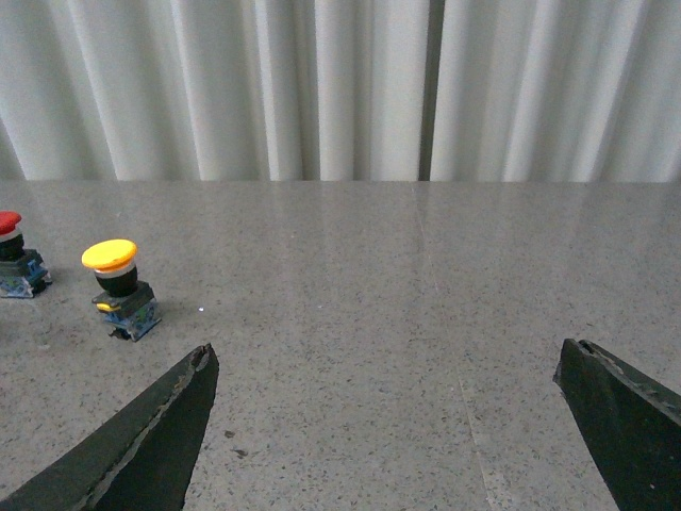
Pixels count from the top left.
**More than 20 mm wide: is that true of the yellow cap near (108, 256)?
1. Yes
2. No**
1

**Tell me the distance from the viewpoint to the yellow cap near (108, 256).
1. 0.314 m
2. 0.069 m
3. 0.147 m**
1

